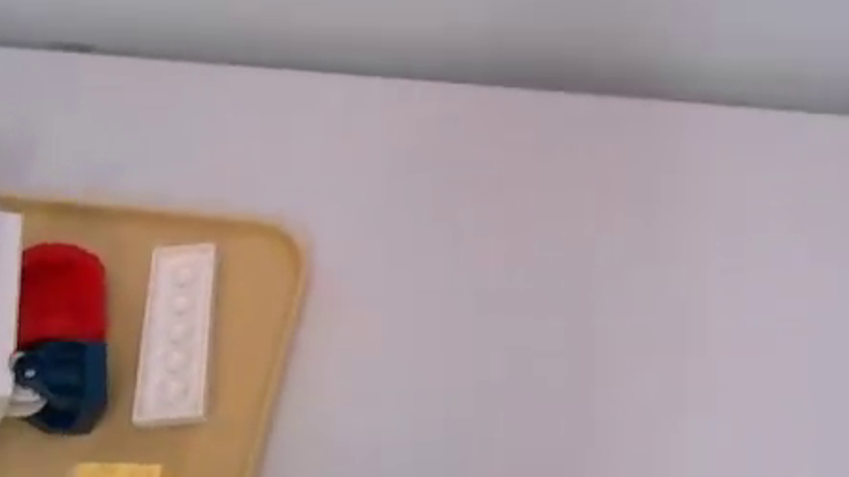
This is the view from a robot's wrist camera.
object width the flat white plate near (175,337) = 1.4 inches.
spatial distance the flat white plate near (175,337) to the tan tray near (238,401) = 1.8 inches.
